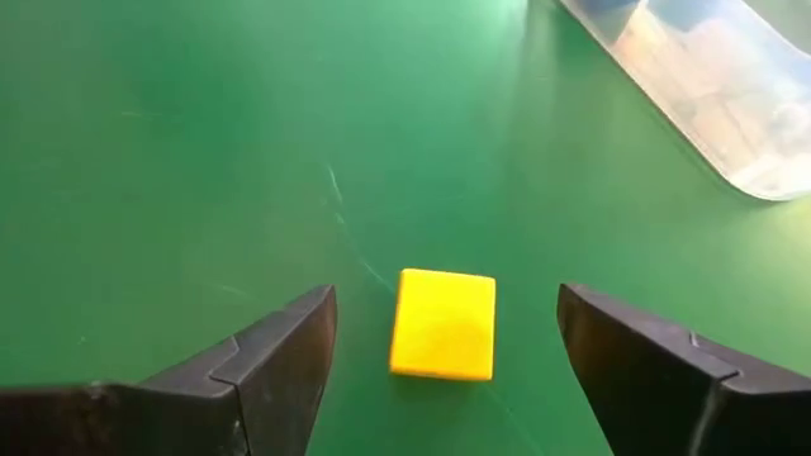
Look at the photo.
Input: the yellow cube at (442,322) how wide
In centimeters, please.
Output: about 3.0 centimeters
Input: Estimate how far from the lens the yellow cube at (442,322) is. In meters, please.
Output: about 0.127 meters
